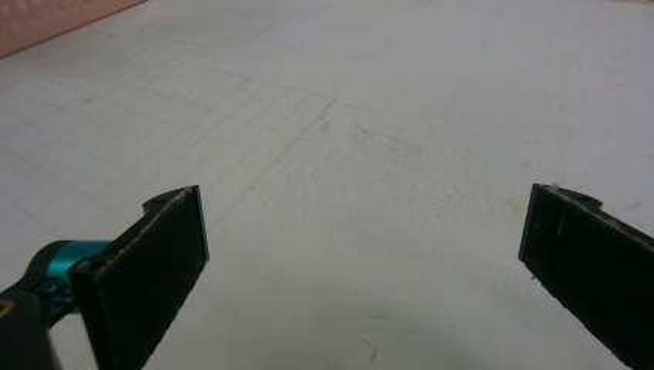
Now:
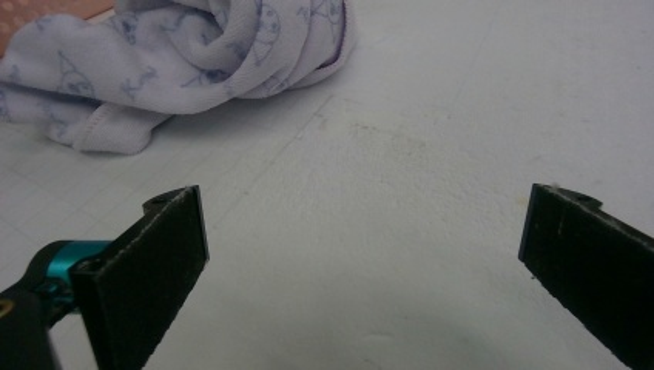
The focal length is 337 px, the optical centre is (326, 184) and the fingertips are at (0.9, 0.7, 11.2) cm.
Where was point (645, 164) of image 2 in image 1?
[623, 172]
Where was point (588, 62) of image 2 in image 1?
[575, 77]
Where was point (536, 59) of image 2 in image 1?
[526, 73]
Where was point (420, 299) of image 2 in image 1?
[414, 289]
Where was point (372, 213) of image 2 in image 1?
[370, 209]
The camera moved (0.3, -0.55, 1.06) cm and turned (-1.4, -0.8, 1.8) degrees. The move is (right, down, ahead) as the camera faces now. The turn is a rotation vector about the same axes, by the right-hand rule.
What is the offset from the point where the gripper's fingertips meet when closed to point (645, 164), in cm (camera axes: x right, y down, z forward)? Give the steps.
Same point in image 1: (623, 172)
Lens distortion: small
With the camera's turn undone = (623, 172) rotated by (1.4, 0.8, -1.8) degrees = (631, 154)
Parallax in x = 631 - 645 = -14 px
Pixels from centre = 631 - 326 = 305 px
Depth = (focal length · move right - pixels from centre · move ahead) / parallax = (337 · 0.3 - 305 · 1.06) / (-14) = (101.1 - 323.3) / (-14) = -222.2 / (-14) = 15.9 cm
Right of the camera ≈ 15.2 cm
Down from the camera ≈ -1.0 cm
Offset = (right, down, depth) - fingertips = (15.2, -1.0, 15.9) - (0.9, 0.7, 11.2) = (14.3, -1.7, 4.7) cm
Between the fingers? no
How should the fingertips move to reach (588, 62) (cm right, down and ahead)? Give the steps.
Same point in image 1: (575, 77)
Lens distortion: small
With the camera's turn undone = (575, 77) rotated by (1.4, 0.8, -1.8) degrees = (581, 59)
Parallax in x = 581 - 588 = -7 px, too small to triangulate
Depth ≈ 22.0 cm
Right of the camera ≈ 17.3 cm
Down from the camera ≈ -8.1 cm
Offset = (right, down, depth) - fingertips = (17.3, -8.1, 22.0) - (0.9, 0.7, 11.2) = (16.4, -8.8, 10.8) cm
Between the fingers? no
